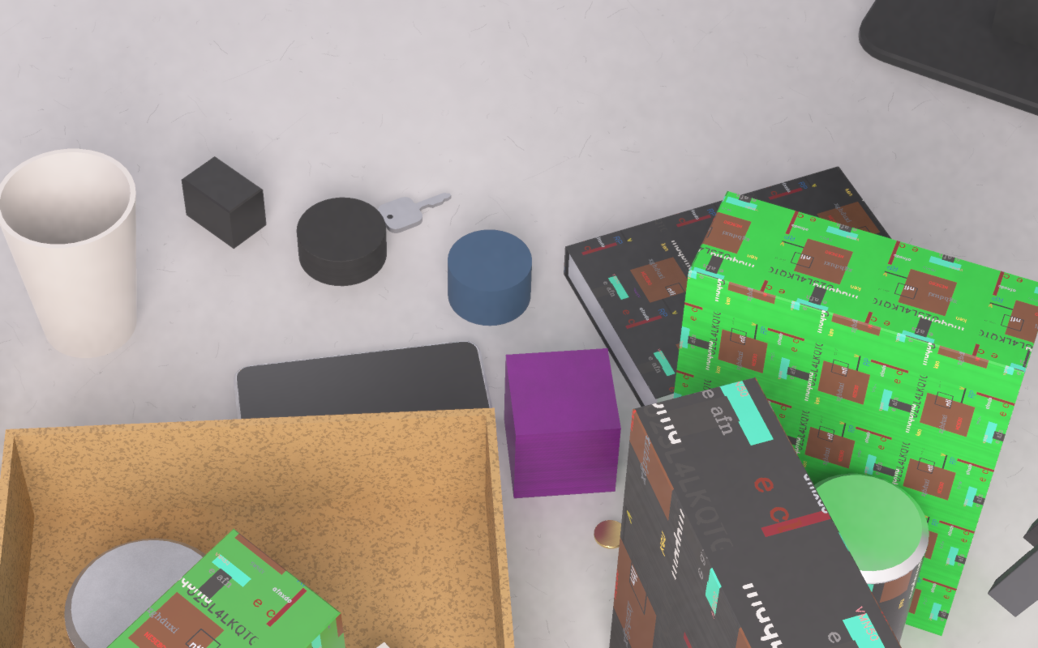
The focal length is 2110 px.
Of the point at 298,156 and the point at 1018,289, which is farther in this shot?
the point at 298,156

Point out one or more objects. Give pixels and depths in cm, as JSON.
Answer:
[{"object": "block", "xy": [224, 202], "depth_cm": 129.2}, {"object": "coin", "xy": [607, 534], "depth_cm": 117.3}]

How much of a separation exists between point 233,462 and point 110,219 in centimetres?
18.5

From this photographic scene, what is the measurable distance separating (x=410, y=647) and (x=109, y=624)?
15.8cm

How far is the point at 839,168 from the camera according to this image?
1333 millimetres

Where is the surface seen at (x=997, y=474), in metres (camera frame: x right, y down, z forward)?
(0.274, 0.086, 1.209)

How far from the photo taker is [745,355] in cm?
103.3

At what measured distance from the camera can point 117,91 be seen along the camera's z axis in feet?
4.608

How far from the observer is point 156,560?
3.648 ft

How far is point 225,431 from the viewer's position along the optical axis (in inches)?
44.40

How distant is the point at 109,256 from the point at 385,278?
0.186m

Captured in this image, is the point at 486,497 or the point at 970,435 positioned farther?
the point at 486,497

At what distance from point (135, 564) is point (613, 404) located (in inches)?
10.71

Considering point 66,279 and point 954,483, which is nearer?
point 954,483

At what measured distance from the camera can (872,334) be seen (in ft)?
3.242

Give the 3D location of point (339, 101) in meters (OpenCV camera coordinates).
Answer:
(-0.119, -0.148, 1.402)

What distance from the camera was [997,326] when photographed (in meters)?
0.986

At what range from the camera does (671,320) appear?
124.6 cm
